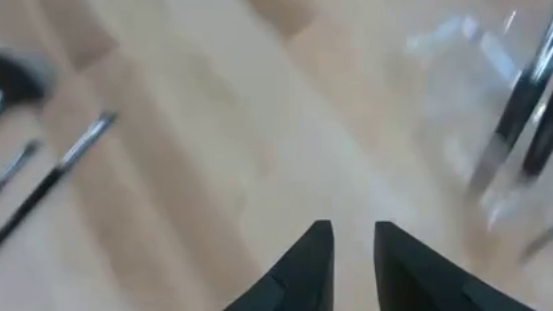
Report the depth value at the point at [407, 125].

10.1 inches

In the actual world, the point at [492, 197] is how far from the point at [313, 113]?

4.6 inches

depth from camera for the point at [317, 262]

3.1 inches

How far away from the viewer does the point at [473, 243] sit?

9.0 inches

Report the depth value at the point at [313, 113].

10.8 inches

How far away from the viewer does the point at [492, 197] sit?

9.1 inches

How far away does the point at [293, 13] sit from the point where this was shot?

11.8 inches

How far is it from the point at [41, 59] over to the point at [473, 243]?

13.1 inches

